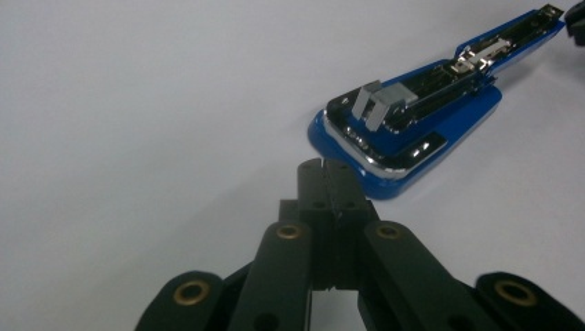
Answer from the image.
1. Quick one: depth of the spot at (290, 82)?
0.181 metres.
2. Quick one: depth of the spot at (380, 185)?
0.134 metres.
3. Quick one: depth of the spot at (399, 211)?
0.138 metres.
4. Quick one: depth of the spot at (385, 243)?
0.065 metres.
5. Quick one: depth of the spot at (88, 122)?
0.141 metres.
6. Quick one: depth of the spot at (318, 106)?
0.172 metres.
7. Straight-line distance, the spot at (380, 185) to the spot at (318, 106)?
The distance is about 0.062 metres.
8. How far is the spot at (278, 139) from me, looking through this camera?
Its depth is about 0.152 metres.
